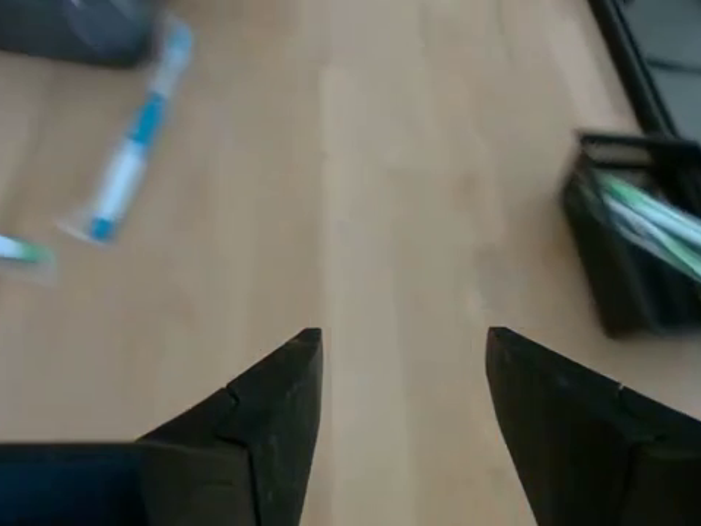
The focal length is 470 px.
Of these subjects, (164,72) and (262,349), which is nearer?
(262,349)

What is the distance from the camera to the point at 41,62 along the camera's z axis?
34.2 centimetres

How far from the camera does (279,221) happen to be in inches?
12.50

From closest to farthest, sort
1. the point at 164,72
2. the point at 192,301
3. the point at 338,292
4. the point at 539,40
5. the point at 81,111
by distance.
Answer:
1. the point at 192,301
2. the point at 338,292
3. the point at 81,111
4. the point at 164,72
5. the point at 539,40

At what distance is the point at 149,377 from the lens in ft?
0.844

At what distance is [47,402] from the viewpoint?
0.243 meters

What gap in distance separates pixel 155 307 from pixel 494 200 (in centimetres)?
25.2

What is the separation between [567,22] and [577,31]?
0.049 ft

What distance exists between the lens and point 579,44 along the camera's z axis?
1.574 ft

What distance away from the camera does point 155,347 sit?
26.5 cm

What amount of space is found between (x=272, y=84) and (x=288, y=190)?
0.103 metres

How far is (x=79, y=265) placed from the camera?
0.913 feet

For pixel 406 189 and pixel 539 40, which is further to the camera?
pixel 539 40

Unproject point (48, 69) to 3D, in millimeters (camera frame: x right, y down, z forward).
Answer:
(-216, -139, 339)

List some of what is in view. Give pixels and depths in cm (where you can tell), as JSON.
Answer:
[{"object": "blue toothbrush", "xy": [129, 146], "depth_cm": 32.1}, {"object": "black basket", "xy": [637, 254]}]

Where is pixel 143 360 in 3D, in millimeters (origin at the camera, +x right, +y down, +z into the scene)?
(-114, 54, 260)

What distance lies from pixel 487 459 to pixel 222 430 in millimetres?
247

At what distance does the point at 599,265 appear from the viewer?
0.326m
